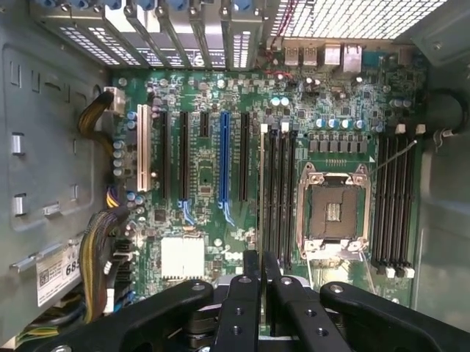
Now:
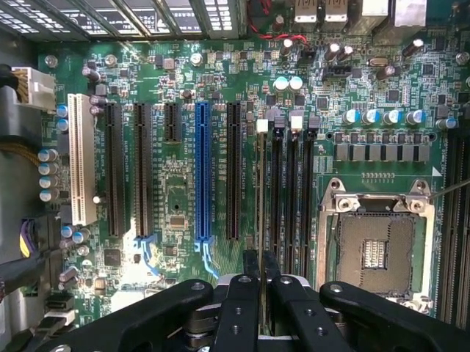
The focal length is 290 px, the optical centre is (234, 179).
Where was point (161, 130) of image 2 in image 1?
[197, 130]
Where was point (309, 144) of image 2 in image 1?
[292, 140]
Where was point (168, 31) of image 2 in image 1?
[202, 64]
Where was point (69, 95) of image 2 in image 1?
[138, 105]
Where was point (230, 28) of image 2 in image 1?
[245, 64]
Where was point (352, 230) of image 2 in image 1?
[319, 196]
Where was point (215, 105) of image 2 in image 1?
[232, 114]
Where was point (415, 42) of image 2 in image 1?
[357, 78]
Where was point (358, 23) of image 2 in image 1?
[323, 65]
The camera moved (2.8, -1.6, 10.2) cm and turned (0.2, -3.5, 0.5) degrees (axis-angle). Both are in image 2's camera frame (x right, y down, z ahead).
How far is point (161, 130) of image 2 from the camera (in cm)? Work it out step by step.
In image 1: (197, 130)
Lens distortion: small
With the camera's turn undone = (197, 130) rotated by (-0.2, 3.5, -0.5) degrees = (214, 132)
Disparity in x = 214 - 161 = 53 px
Pixels from centre = 214 - 234 = -20 px
Depth = (focal length * move right - pixels from centre * move ahead) / disparity = (290 * 2.8 - (-20) * 10.2) / 53 = (812 - (-204)) / 53 = 1016 / 53 = 19.2 cm
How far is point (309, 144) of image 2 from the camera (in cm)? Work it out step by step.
In image 1: (292, 140)
Lens distortion: small
With the camera's turn undone = (292, 140) rotated by (-0.2, 3.5, -0.5) degrees = (310, 140)
Disparity in y = 140 - 144 = -4 px, too small to triangulate
Depth: about 18.8 cm
